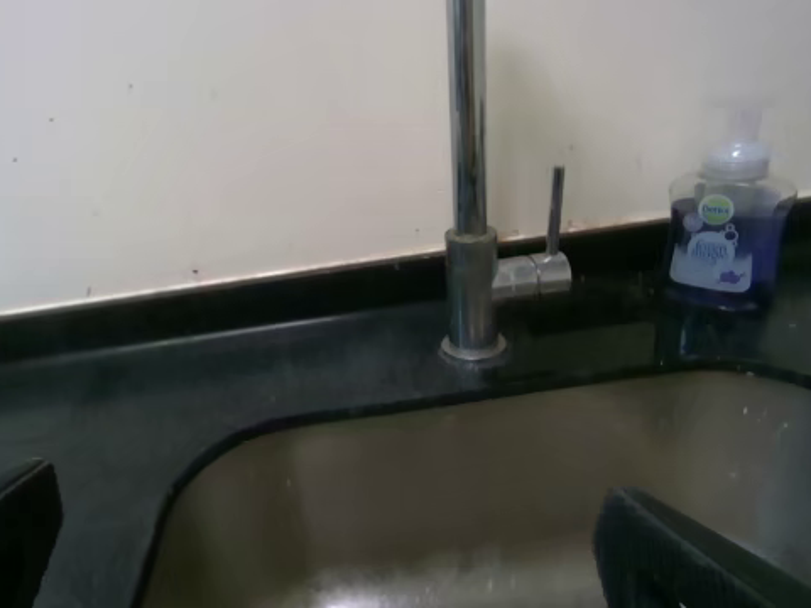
Input: Tell me how far into the scene the blue soap bottle @ 727,220 sits, measured from the camera. (in m) Tell me briefly.
Output: 0.414 meters or so.
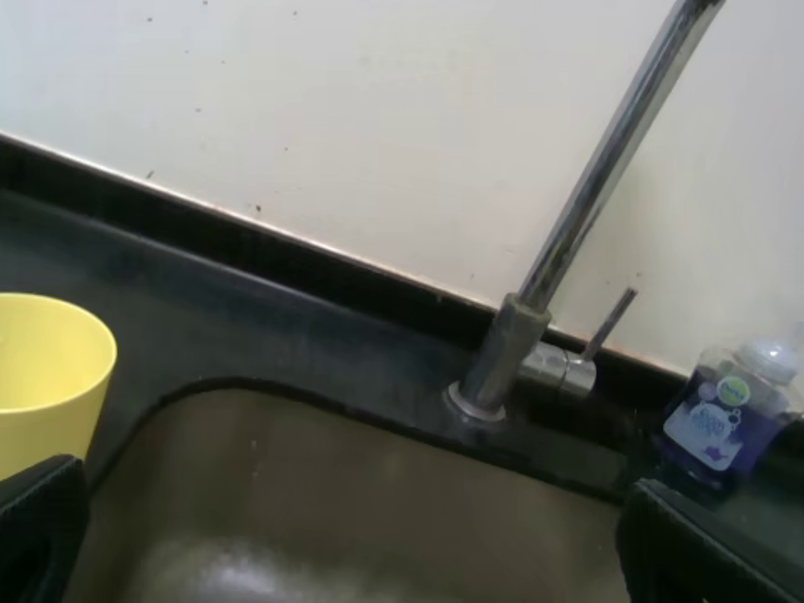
Input: Tell me how far into the scene the tap @ 573,218 sits, measured from the camera. (in m) Tell me briefly.
Output: 0.367 meters or so.
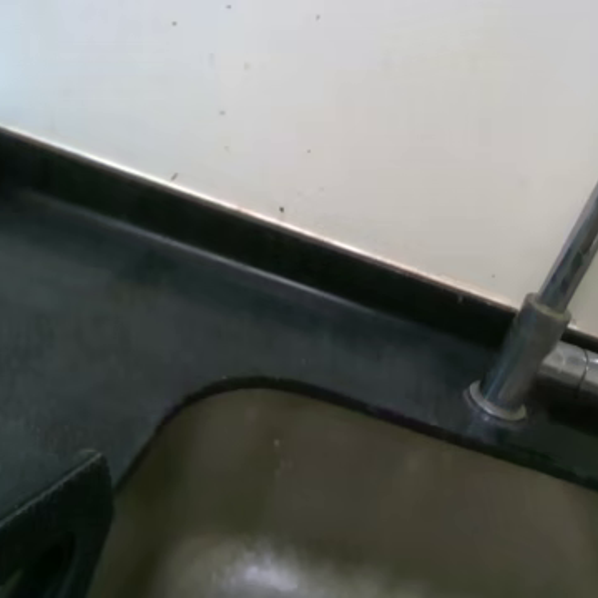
Input: Tell me how far into the scene the faucet @ 593,216 sits, measured from the camera. (in m) Tell me briefly.
Output: 0.367 meters or so.
